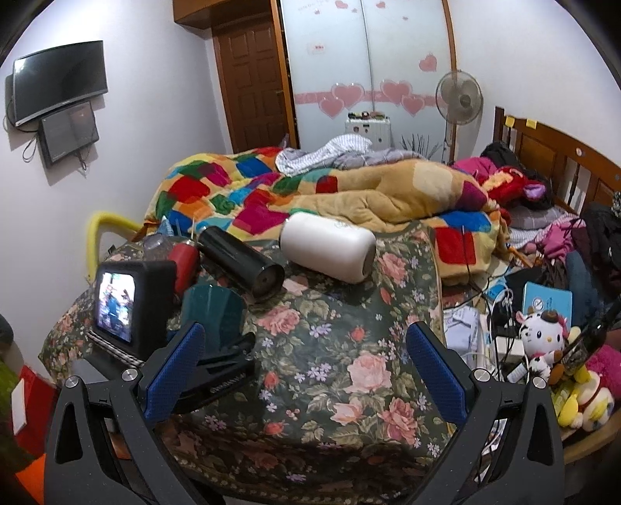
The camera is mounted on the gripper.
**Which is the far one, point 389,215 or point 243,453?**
point 389,215

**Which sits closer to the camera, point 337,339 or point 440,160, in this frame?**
point 337,339

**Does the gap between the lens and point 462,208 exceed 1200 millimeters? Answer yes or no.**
No.

